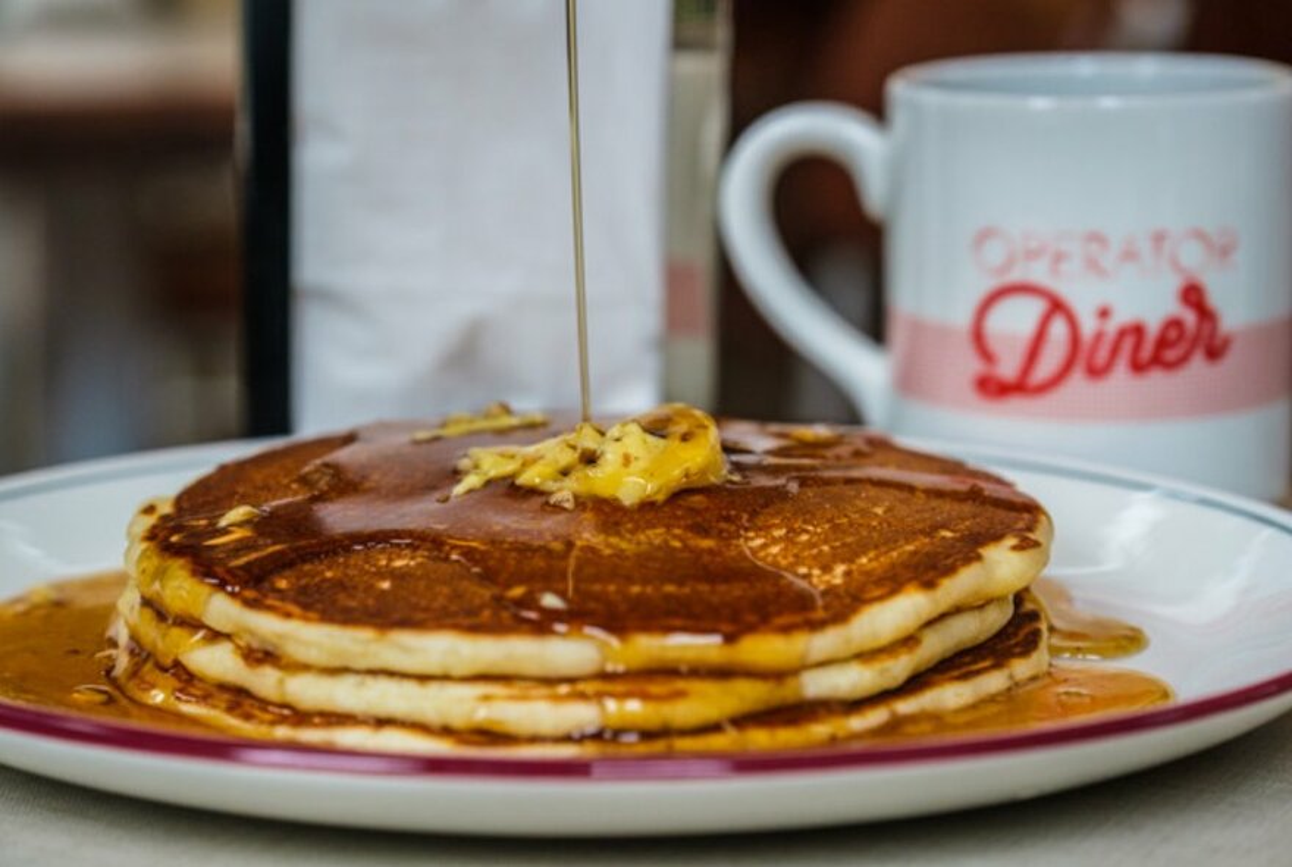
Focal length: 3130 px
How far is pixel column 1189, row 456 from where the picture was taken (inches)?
25.4

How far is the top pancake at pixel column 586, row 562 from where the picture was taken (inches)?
18.7

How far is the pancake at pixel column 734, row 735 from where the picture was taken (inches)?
17.9

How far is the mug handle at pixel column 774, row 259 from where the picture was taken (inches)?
27.9

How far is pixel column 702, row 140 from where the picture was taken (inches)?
34.1

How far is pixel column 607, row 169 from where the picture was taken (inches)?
30.9

